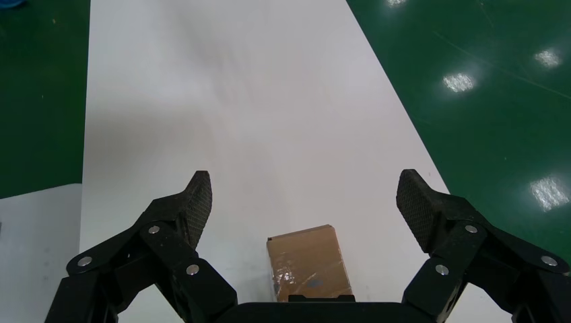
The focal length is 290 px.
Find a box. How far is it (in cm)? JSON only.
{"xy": [306, 259], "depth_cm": 20.7}
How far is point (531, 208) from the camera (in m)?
1.246
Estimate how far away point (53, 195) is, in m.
0.826
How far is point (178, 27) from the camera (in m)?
0.602
